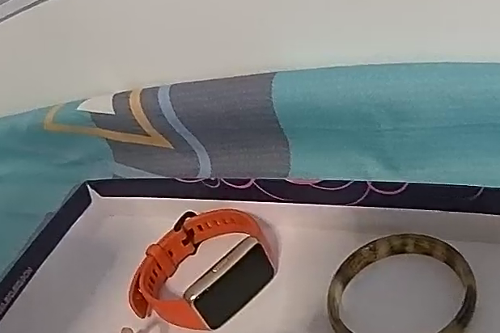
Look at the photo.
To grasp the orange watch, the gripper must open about 6 cm.
